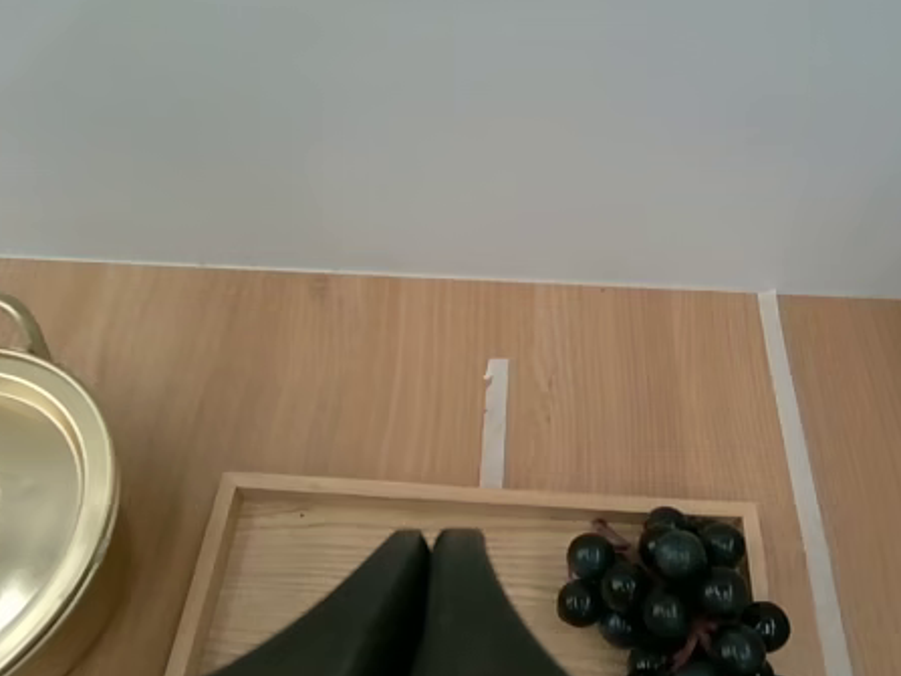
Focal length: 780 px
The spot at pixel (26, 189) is 0.061 m above the table.
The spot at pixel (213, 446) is 0.000 m above the table.
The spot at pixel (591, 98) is 0.137 m above the table.
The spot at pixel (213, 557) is 0.023 m above the table.
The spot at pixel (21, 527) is 0.072 m above the table.
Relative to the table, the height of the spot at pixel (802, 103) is 0.140 m.
